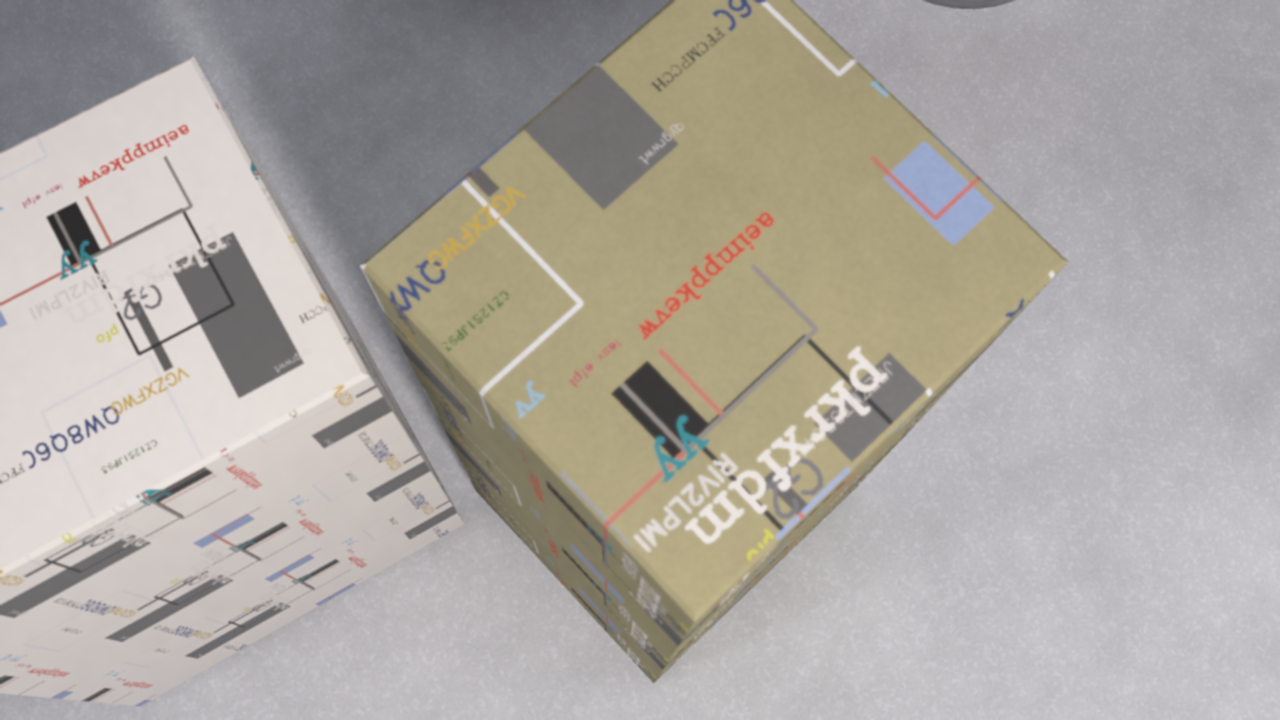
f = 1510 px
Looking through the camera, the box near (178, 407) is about 239mm away.
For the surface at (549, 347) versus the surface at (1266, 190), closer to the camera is the surface at (549, 347).
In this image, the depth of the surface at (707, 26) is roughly 225mm.
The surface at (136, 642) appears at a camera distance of 320mm.
